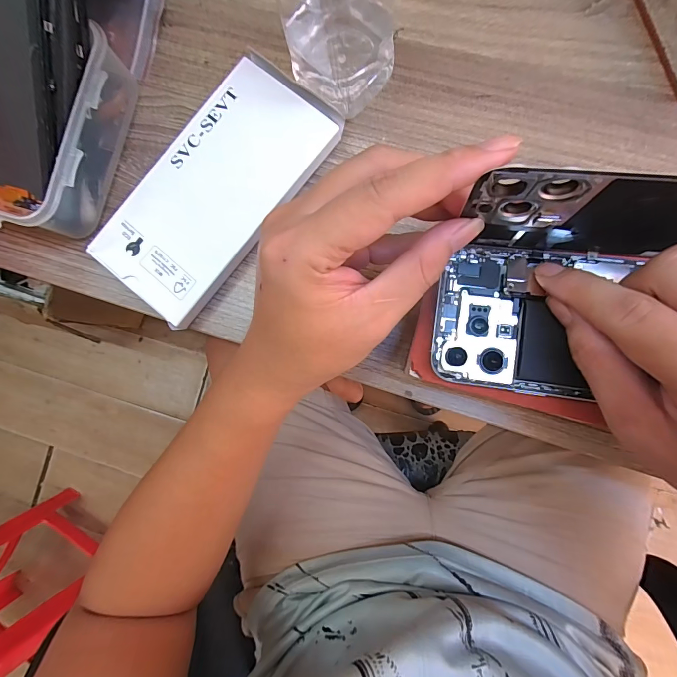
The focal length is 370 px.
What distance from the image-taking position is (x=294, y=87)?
25.3 cm

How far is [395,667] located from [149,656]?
16.3 cm

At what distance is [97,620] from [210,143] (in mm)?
339

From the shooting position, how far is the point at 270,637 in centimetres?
38.2

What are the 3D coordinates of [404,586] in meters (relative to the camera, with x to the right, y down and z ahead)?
(0.061, 0.229, 0.341)

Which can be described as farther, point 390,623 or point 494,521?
point 494,521

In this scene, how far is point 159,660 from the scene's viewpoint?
0.825 ft

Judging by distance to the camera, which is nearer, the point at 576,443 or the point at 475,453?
the point at 576,443

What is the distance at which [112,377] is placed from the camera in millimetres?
1034

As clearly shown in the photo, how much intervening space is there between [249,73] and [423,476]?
48.9 centimetres

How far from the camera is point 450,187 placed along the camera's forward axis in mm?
142

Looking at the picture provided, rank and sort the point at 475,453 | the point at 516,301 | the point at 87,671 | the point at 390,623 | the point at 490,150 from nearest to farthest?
the point at 490,150 → the point at 516,301 → the point at 87,671 → the point at 390,623 → the point at 475,453

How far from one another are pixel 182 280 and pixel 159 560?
0.631 feet

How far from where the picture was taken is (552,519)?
14.89 inches

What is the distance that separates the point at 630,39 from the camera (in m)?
0.247

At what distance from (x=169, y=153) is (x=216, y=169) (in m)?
0.035

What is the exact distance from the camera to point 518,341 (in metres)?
0.201

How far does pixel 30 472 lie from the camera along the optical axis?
1038 mm

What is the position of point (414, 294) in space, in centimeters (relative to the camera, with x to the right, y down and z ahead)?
(3.7, -2.1, 17.8)

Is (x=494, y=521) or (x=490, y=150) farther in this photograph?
(x=494, y=521)

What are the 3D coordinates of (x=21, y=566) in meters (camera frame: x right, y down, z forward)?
(-0.889, 0.640, 1.034)

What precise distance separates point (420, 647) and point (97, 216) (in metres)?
0.370

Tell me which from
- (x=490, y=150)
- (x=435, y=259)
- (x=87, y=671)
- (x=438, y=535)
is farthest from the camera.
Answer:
(x=438, y=535)
